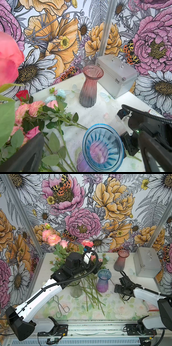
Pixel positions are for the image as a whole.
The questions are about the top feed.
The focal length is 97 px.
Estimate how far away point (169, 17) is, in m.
0.478
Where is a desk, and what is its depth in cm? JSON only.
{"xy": [99, 113], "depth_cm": 55.1}
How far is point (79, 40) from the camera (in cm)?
63.1
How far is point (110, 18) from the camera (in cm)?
68.3
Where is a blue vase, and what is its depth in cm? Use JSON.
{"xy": [108, 138], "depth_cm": 27.0}
